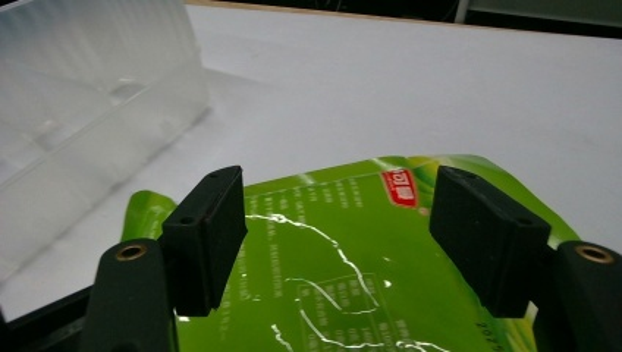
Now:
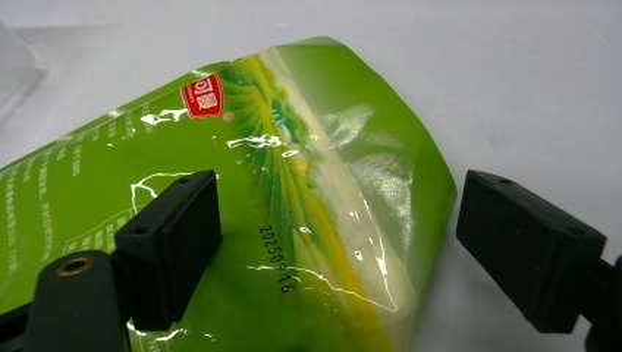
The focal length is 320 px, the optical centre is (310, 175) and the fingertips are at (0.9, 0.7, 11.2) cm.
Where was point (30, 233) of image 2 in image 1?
[257, 268]
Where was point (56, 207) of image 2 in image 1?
[284, 251]
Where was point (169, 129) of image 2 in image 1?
[376, 209]
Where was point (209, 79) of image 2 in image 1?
[404, 174]
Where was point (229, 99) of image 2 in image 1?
[422, 195]
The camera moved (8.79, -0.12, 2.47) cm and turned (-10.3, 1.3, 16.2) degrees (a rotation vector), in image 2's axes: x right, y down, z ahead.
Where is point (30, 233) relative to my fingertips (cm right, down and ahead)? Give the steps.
In image 1: (257, 268)
Lens distortion: small
Corrected for the turn = (257, 268) rotated by (10.3, -1.3, -16.2) degrees = (271, 221)
Shift in x = 271 - 30 = 241 px
Pixels from centre = 271 - 310 = -39 px
Depth = (focal length · move right - pixels from centre · move ahead) / shift = (320 · 8.79 - (-39) · 2.47) / 241 = (2812.8 - (-96.33)) / 241 = 2909.13 / 241 = 12.1 cm
Right of the camera = (x - centre x) · depth / focal length = (30 - 310) · 12.1 / 320 = -10.6 cm
Down from the camera = (y - centre y) · depth / focal length = (233 - 175) · 12.1 / 320 = 2.2 cm
Offset = (right, down, depth) - fingertips = (-10.6, 2.2, 12.1) - (0.9, 0.7, 11.2) = (-11.5, 1.5, 0.9) cm
Is that point where the fingertips would close? no
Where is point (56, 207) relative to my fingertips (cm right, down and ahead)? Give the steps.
In image 1: (284, 251)
Lens distortion: small
Corrected for the turn = (284, 251) rotated by (10.3, -1.3, -16.2) degrees = (291, 198)
Shift in x = 291 - 56 = 235 px
Pixels from centre = 291 - 310 = -19 px
Depth = (focal length · move right - pixels from centre · move ahead) / shift = (320 · 8.79 - (-19) · 2.47) / 235 = (2812.8 - (-46.93)) / 235 = 2859.73 / 235 = 12.2 cm
Right of the camera = (x - centre x) · depth / focal length = (56 - 310) · 12.2 / 320 = -9.7 cm
Down from the camera = (y - centre y) · depth / focal length = (207 - 175) · 12.2 / 320 = 1.2 cm
Offset = (right, down, depth) - fingertips = (-9.7, 1.2, 12.2) - (0.9, 0.7, 11.2) = (-10.6, 0.5, 1.0) cm
Is that point where the fingertips would close? no
